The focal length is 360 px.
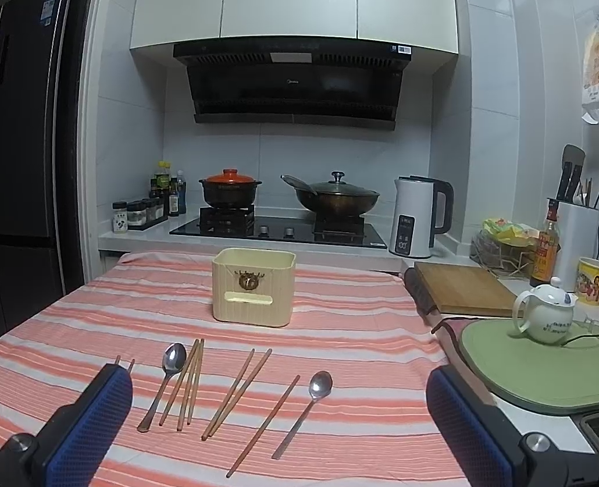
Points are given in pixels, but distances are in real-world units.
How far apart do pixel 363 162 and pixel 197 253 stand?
887 millimetres

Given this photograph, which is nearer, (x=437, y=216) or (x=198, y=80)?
(x=437, y=216)

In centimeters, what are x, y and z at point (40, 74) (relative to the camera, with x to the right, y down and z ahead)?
(-93.8, -64.2, 95.2)

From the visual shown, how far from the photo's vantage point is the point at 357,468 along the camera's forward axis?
352 mm

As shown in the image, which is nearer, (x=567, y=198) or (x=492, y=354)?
(x=492, y=354)

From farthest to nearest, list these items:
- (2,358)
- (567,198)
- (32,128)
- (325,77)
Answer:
(325,77) → (32,128) → (567,198) → (2,358)

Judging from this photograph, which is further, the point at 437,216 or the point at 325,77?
the point at 325,77

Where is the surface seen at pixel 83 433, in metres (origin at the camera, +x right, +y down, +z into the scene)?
(-0.057, 0.050, 0.072)

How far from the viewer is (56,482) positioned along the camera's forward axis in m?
0.055

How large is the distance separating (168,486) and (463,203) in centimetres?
115.9

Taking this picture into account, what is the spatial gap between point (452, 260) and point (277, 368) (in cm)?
75.1

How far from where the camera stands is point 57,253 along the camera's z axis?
109.0cm

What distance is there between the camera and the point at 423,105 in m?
1.511

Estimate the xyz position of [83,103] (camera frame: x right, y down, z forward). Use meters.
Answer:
(-0.707, -0.477, 0.965)

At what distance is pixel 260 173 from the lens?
1636 mm

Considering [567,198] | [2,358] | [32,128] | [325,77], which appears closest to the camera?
[2,358]

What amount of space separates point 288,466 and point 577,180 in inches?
40.18

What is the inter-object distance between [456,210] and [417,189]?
0.273 meters

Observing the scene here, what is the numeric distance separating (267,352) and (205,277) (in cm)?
42.7

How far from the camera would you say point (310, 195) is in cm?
125.3

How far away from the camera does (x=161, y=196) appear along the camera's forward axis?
4.962 ft

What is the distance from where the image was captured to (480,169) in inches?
42.58

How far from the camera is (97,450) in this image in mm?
77
